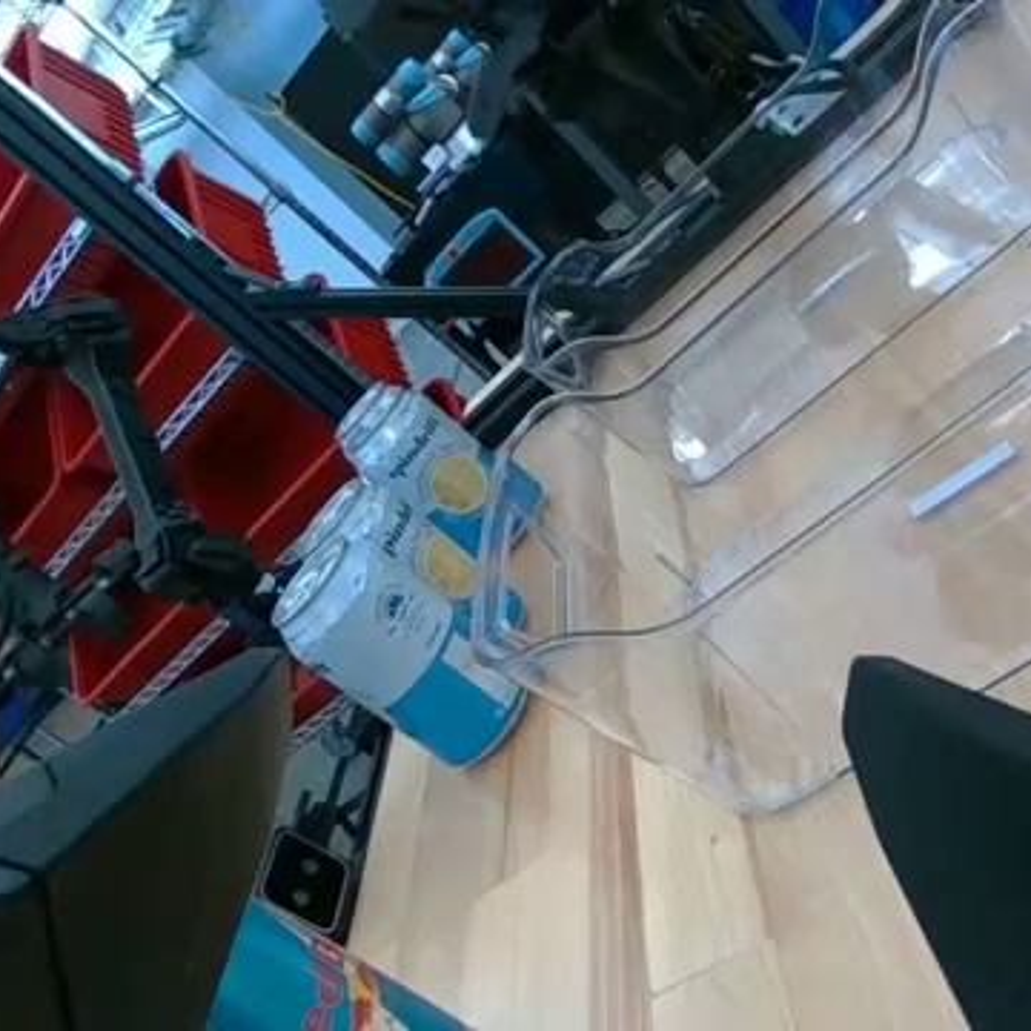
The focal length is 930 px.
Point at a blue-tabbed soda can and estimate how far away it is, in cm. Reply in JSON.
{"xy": [362, 620], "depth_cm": 42.5}
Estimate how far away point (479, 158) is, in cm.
326.8
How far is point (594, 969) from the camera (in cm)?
31.0
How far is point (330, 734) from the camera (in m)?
0.588
